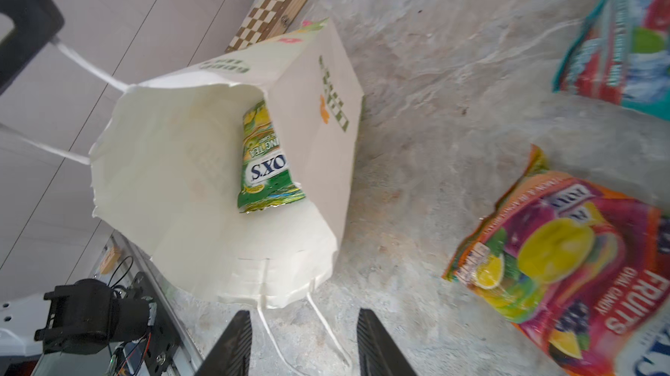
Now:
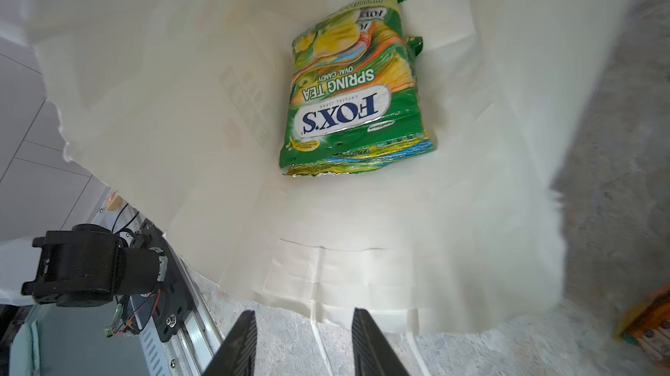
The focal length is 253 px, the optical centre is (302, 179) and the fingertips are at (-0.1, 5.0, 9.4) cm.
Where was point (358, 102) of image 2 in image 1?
[285, 153]
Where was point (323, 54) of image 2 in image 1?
[261, 124]
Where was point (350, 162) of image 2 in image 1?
[285, 196]
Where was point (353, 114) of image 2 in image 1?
[283, 162]
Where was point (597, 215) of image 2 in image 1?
[438, 204]
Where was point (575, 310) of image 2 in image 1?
[434, 270]
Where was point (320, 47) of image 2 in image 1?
[258, 120]
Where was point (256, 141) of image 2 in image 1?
[218, 191]
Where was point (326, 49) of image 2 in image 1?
[262, 121]
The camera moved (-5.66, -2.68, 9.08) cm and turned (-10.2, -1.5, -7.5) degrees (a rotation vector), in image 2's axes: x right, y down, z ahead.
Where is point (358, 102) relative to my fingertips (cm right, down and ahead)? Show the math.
Same point in image 1: (285, 153)
Lens distortion: small
With the camera's turn undone = (285, 153) rotated by (10.2, 1.5, 7.5) degrees = (298, 105)
Disparity in x = 298 − 358 = -60 px
Pixels from centre = 298 − 302 = -4 px
Depth = (focal length × move right − pixels from centre × move ahead) ÷ disparity = (253 × (-5.66) − (-4) × 9.08) ÷ (-60) = (-1431.98 − (-36.32)) ÷ (-60) = -1395.66 ÷ (-60) = 23.3 cm
Right of the camera ≈ 5.1 cm
Down from the camera ≈ -6.7 cm
From the fingertips = (right, down, depth) − fingertips = (5.1, -6.7, 23.3) − (-0.1, 5.0, 9.4) = (5.2, -11.7, 13.9) cm
Between the fingers? no
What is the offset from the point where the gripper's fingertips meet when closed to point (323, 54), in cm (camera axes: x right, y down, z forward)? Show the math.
Same point in image 1: (261, 124)
Lens distortion: small
With the camera's turn undone = (261, 124) rotated by (10.2, 1.5, 7.5) degrees = (277, 70)
Disparity in x = 277 − 323 = -46 px
Pixels from centre = 277 − 302 = -25 px
Depth = (focal length × move right − pixels from centre × move ahead) ÷ disparity = (253 × (-5.66) − (-25) × 9.08) ÷ (-46) = (-1431.98 − (-227)) ÷ (-46) = -1204.98 ÷ (-46) = 26.2 cm
Right of the camera ≈ 2.1 cm
Down from the camera ≈ -12.2 cm
From the fingertips = (right, down, depth) − fingertips = (2.1, -12.2, 26.2) − (-0.1, 5.0, 9.4) = (2.2, -17.2, 16.8) cm
Between the fingers? no
